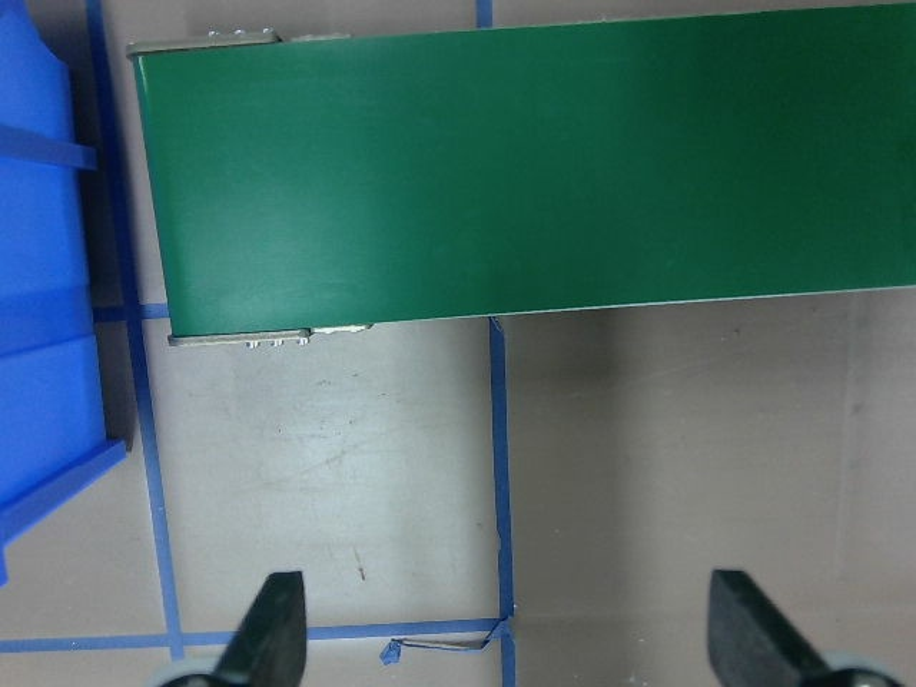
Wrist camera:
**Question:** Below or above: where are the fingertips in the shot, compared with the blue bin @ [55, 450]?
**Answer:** below

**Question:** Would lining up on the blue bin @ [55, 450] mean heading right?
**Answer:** no

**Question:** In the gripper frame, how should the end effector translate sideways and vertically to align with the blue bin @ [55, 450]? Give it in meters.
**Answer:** 0.247 left / 0.026 down

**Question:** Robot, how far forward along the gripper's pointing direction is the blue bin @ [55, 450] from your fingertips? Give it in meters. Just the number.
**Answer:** 0.219

